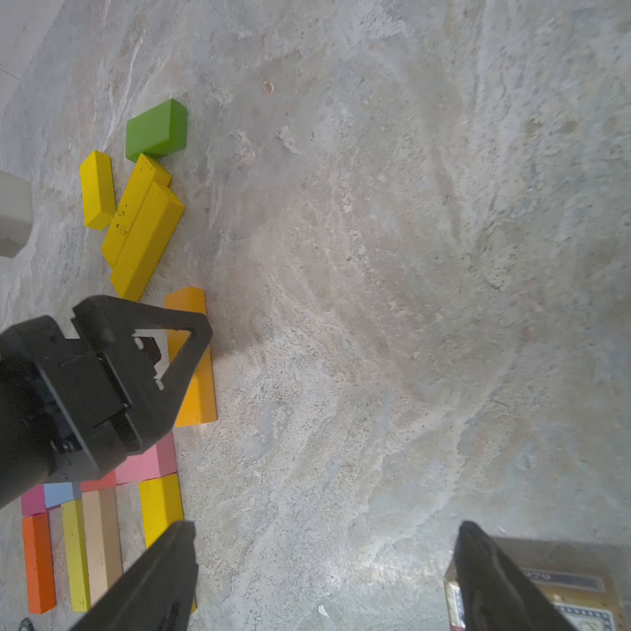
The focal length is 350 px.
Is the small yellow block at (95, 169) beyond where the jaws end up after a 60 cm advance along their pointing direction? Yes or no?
No
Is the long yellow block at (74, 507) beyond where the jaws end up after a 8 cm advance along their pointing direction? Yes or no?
Yes
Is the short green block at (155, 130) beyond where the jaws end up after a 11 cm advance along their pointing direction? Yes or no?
Yes
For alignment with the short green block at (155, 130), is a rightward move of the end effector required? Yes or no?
No
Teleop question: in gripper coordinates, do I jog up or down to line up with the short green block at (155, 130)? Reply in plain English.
In the end effector's frame, pointing straight at the short green block at (155, 130) requires the gripper to move up.
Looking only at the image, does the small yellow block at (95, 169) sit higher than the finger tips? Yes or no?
Yes.
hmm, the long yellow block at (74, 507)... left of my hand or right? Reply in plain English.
To bring the tool in line with the long yellow block at (74, 507), nudge it left.
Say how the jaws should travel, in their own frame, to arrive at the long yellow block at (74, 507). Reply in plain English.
The fingertips will meet the long yellow block at (74, 507) after a gripper-frame move of 22.8 cm left, 19.0 cm down and 16.1 cm forward.
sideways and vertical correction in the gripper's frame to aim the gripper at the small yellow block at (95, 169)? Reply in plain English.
In gripper coordinates, pointing the fingers straight at the small yellow block at (95, 169) calls for a shift of 21.1 cm left and 6.8 cm up.
